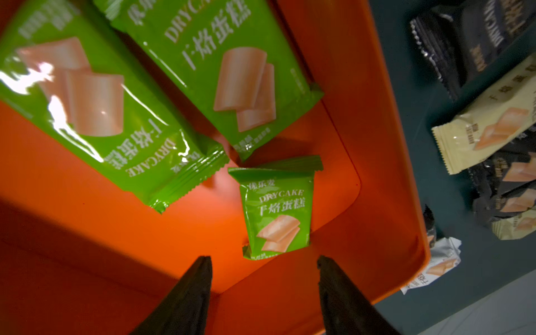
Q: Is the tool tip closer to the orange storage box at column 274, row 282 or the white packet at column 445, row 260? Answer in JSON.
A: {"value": "orange storage box"}
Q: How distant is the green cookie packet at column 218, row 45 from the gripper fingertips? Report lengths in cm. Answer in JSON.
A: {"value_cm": 9.6}
